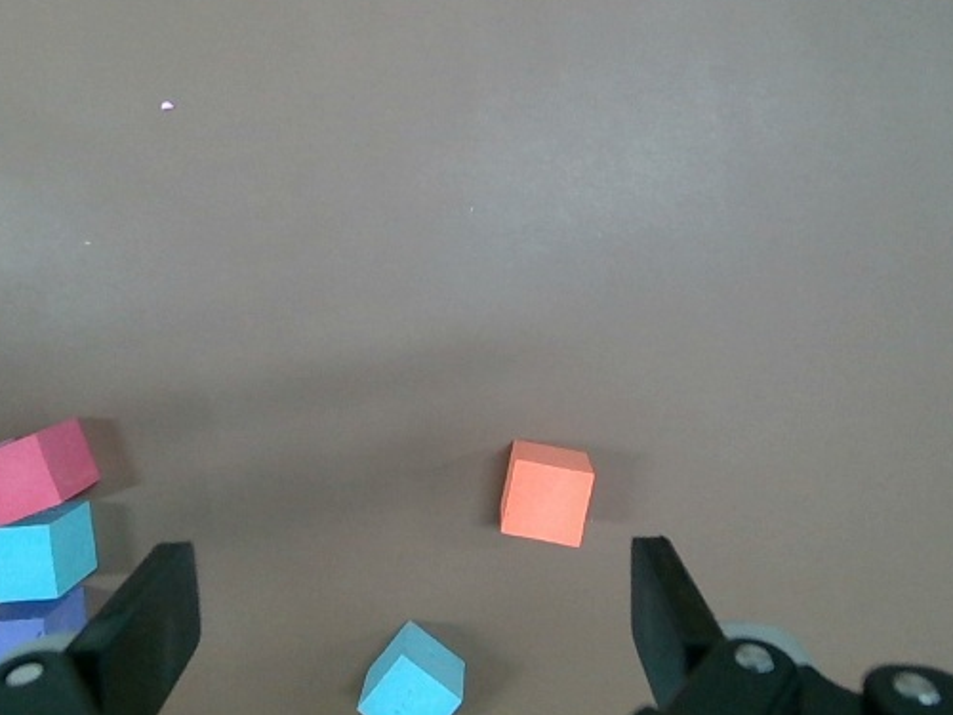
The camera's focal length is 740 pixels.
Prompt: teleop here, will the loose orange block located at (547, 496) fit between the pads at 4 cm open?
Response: no

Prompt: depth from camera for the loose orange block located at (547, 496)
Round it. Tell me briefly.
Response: In camera coordinates, the loose orange block located at (547, 496) has a depth of 56 cm.

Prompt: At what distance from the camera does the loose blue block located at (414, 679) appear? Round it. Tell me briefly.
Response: The loose blue block located at (414, 679) appears at a camera distance of 57 cm.

